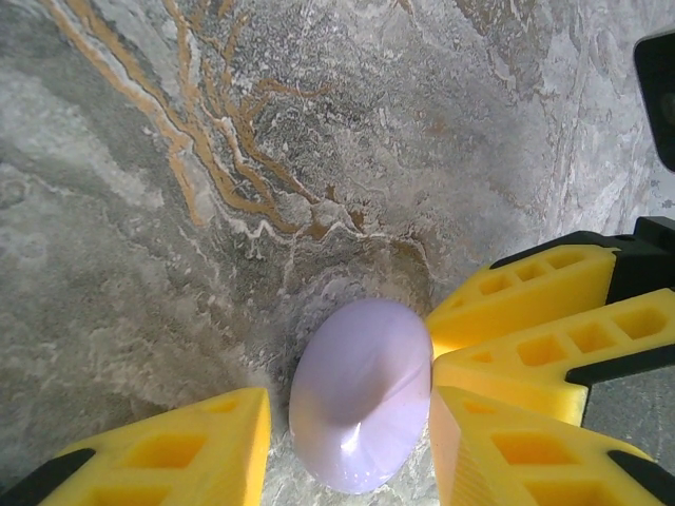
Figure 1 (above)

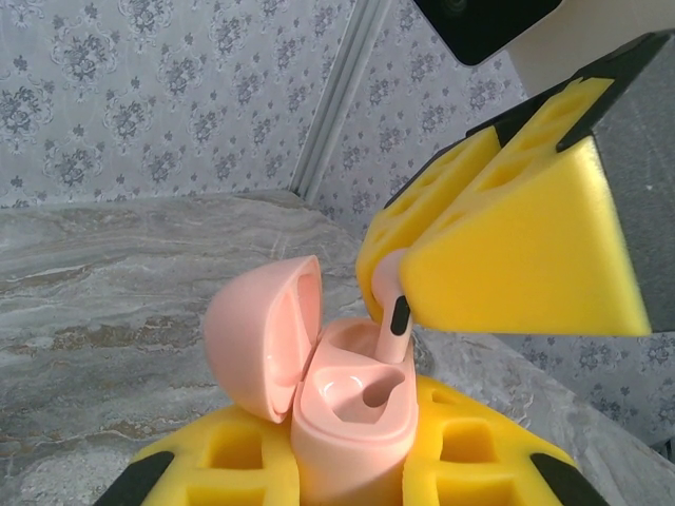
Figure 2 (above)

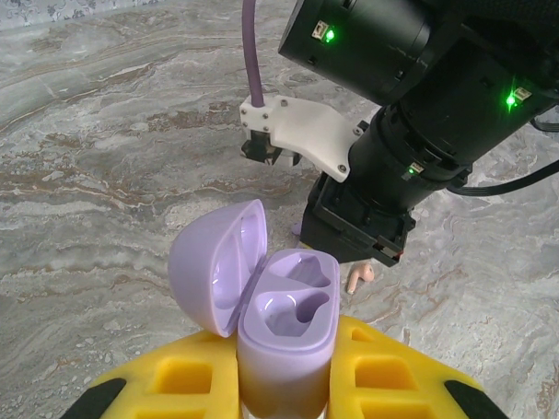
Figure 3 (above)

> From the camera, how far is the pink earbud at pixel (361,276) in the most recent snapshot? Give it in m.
Estimated at 0.312m.
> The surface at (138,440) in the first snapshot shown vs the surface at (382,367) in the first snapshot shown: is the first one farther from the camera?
No
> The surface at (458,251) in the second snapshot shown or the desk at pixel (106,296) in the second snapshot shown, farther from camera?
The desk at pixel (106,296) in the second snapshot shown is more distant.
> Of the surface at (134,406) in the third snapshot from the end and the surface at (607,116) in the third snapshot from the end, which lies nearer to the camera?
The surface at (134,406) in the third snapshot from the end, by the look of it.
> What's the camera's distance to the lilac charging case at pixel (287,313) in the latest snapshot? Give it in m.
Around 0.077m.
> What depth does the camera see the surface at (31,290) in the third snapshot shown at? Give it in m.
Roughly 0.244m.
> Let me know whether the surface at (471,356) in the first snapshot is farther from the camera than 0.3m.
No
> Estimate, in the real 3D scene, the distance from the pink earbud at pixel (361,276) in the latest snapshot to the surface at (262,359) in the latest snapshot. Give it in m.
Looks like 0.259m.
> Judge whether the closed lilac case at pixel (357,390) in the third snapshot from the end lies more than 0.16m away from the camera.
No
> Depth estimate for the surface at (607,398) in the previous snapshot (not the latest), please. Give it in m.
Maybe 0.611m.
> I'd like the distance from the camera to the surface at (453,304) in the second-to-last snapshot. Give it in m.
Depth: 0.076m.
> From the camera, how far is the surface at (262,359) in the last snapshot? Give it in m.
The camera is 0.065m from the surface at (262,359) in the last snapshot.
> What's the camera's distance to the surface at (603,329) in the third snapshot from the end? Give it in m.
Approximately 0.101m.
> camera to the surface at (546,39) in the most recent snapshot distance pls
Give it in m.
The depth is 0.132m.
